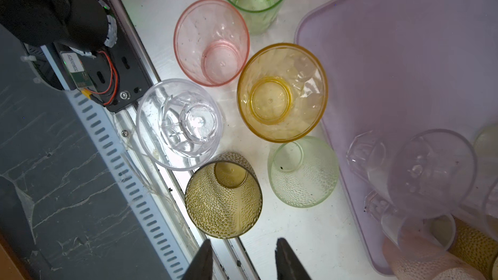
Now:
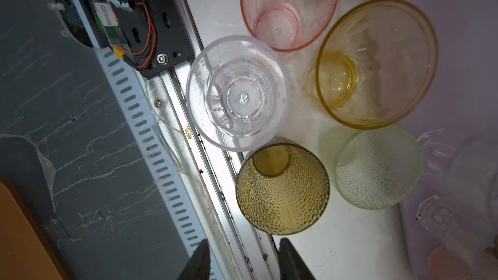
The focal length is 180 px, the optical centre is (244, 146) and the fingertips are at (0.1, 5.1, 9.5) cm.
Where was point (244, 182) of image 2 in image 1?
[197, 196]
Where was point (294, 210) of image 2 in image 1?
[243, 215]
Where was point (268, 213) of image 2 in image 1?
[222, 221]
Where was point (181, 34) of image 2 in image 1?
[140, 73]
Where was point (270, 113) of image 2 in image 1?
[221, 133]
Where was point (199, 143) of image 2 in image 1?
[166, 163]
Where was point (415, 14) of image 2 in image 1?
[304, 52]
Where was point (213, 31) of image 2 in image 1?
[168, 67]
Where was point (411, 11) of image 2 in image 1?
[301, 50]
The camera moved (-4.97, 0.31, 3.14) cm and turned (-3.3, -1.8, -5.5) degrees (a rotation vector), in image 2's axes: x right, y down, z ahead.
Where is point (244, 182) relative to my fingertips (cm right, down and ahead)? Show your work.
Match in image 1: (197, 196)
Lens distortion: small
With the camera's turn undone = (197, 196) rotated by (3.3, 1.8, 5.5) degrees = (200, 180)
Shift in x = 200 - 244 = -44 px
Pixels from centre = 200 - 244 = -44 px
Depth = (focal length × move right - pixels from centre × move ahead) / shift = (180 × (-4.97) - (-44) × 3.14) / (-44) = (-894.6 - (-138.16)) / (-44) = -756.44 / (-44) = 17.2 cm
Right of the camera ≈ 0.1 cm
Down from the camera ≈ 3.2 cm
From the fingertips = (right, down, depth) - fingertips = (0.1, 3.2, 17.2) - (0.1, 5.1, 9.5) = (0.0, -1.9, 7.7) cm
Is that point where the fingertips would close? no
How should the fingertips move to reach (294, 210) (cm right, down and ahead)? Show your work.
Match in image 1: (243, 215)
Lens distortion: small
With the camera's turn undone = (243, 215) rotated by (3.3, 1.8, 5.5) degrees = (243, 203)
Shift in x = 243 - 294 = -51 px
Pixels from centre = 243 - 244 = -1 px
Depth = (focal length × move right - pixels from centre × move ahead) / shift = (180 × (-4.97) - (-1) × 3.14) / (-51) = (-894.6 - (-3.14)) / (-51) = -891.46 / (-51) = 17.5 cm
Right of the camera ≈ 4.9 cm
Down from the camera ≈ 5.8 cm
From the fingertips = (right, down, depth) - fingertips = (4.9, 5.8, 17.5) - (0.1, 5.1, 9.5) = (4.8, 0.7, 8.0) cm
Is that point where the fingertips would close? no
